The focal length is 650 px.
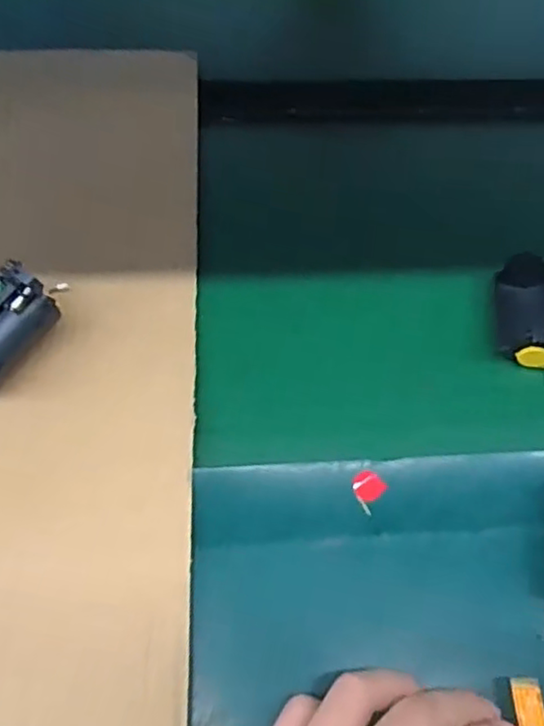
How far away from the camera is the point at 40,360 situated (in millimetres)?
397

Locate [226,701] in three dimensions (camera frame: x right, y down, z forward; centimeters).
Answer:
(-2.1, 16.0, 31.8)

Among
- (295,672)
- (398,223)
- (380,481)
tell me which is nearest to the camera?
(295,672)

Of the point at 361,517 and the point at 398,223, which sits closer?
the point at 361,517

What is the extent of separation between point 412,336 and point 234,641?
20.6 centimetres

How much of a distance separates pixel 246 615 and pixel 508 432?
0.183 m

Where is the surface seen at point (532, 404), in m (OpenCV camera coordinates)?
(0.160, 0.025, 0.393)

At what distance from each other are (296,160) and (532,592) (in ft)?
1.071

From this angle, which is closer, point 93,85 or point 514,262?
point 514,262

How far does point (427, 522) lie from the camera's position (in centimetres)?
35.1

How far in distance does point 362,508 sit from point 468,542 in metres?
0.059

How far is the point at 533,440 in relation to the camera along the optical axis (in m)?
0.384

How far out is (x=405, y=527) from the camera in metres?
0.350

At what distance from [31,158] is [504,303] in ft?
1.191

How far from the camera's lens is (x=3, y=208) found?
0.469 metres

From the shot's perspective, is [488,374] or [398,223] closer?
[488,374]

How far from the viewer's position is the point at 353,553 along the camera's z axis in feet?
1.134

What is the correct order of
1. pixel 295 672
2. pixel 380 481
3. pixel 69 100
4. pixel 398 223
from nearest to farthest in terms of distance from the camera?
pixel 295 672
pixel 380 481
pixel 398 223
pixel 69 100

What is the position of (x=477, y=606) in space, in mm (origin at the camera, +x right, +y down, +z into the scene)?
(105, 123, 333)

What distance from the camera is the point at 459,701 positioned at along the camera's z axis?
28.7 centimetres

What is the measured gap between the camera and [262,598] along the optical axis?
0.336 m

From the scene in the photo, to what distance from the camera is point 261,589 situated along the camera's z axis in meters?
0.337
